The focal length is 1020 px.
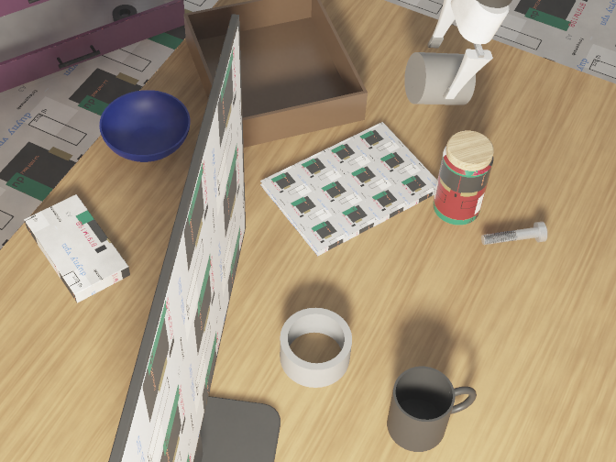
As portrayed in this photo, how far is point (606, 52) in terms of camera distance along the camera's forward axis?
280.7 cm

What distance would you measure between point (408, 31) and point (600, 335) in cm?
65.9

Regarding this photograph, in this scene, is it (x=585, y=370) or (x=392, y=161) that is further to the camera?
(x=392, y=161)

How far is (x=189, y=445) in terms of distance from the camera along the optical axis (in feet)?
3.619

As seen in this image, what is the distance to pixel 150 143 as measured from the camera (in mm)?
1617

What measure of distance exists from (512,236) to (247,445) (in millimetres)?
506

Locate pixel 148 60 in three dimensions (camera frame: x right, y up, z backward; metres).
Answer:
(-0.427, 0.454, -2.733)

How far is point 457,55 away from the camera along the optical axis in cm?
155.0

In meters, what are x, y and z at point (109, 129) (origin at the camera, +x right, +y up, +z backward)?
(-0.312, 0.159, -1.608)

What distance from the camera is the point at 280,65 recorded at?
173.2 centimetres

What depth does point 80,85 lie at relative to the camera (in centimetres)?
267.0

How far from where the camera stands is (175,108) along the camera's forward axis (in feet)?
5.348

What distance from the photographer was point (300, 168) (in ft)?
5.208

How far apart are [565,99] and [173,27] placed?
138.8cm

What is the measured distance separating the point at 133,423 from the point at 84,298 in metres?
0.672

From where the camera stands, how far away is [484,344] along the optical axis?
1.419m

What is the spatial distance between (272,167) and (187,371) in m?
0.625

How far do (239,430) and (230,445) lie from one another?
2.3 centimetres

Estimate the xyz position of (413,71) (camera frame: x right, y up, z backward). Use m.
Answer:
(0.161, 0.242, -1.553)
